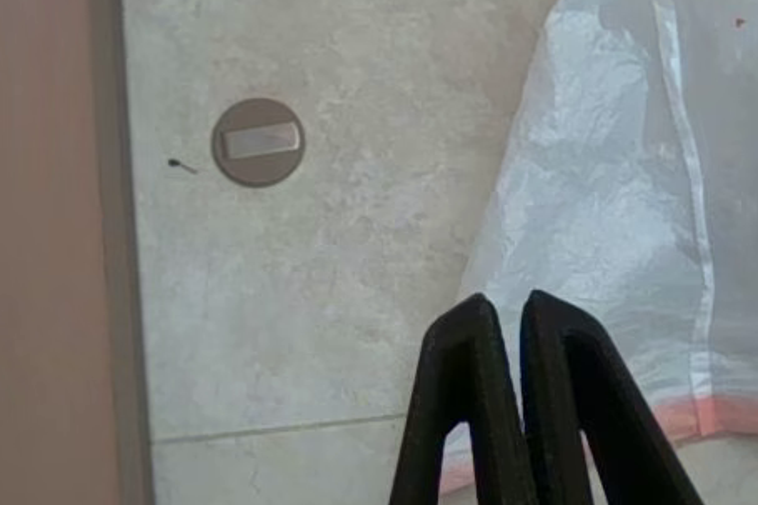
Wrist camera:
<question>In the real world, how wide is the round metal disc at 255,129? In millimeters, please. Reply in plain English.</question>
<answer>The real width of the round metal disc at 255,129 is roughly 59mm.</answer>
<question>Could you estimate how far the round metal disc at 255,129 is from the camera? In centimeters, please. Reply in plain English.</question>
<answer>The round metal disc at 255,129 is at a depth of 70.2cm.</answer>
